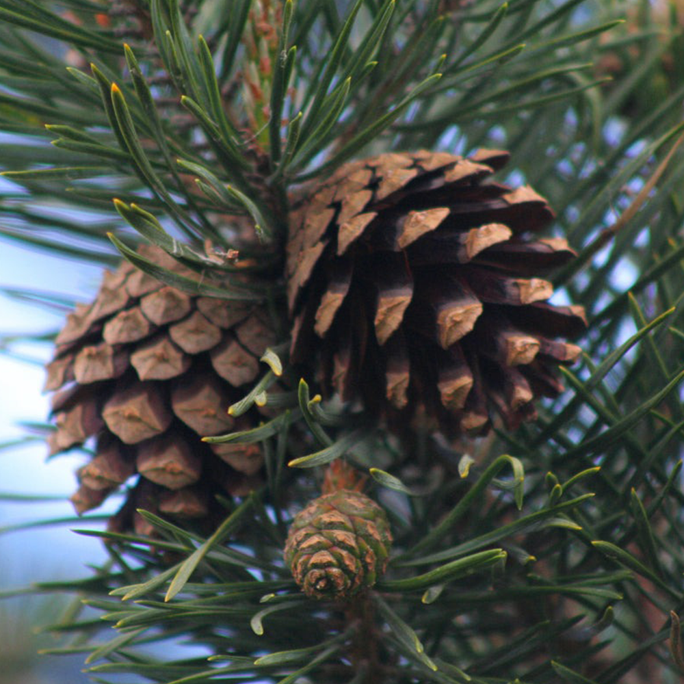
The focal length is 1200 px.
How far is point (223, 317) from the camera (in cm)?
18.1
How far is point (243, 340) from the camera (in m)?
0.18
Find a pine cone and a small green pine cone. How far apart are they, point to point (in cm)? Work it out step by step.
Pine cone: pixel (429, 290), depth ≈ 17.2 cm
Small green pine cone: pixel (338, 545), depth ≈ 16.1 cm
Difference in the image plane ≈ 3.7 cm
Depth difference = 17.2 - 16.1 = 1.1 cm
Distance = √(difference in the image plane² + depth difference²) = √(3.7² + 1.1²) = 3.9 cm
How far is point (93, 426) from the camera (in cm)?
18.2
